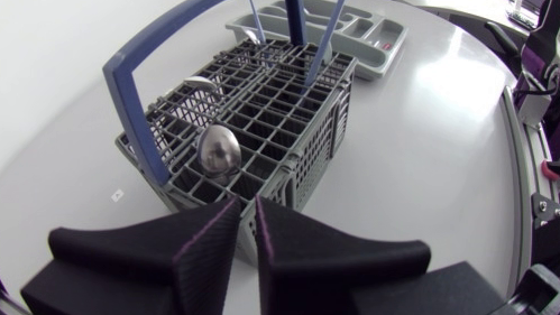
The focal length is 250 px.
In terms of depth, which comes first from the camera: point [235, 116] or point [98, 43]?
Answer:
Point [235, 116]
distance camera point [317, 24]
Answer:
About 588 millimetres
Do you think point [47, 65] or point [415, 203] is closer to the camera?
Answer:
Point [415, 203]
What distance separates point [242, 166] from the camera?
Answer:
About 178 millimetres
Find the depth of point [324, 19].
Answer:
About 572 millimetres
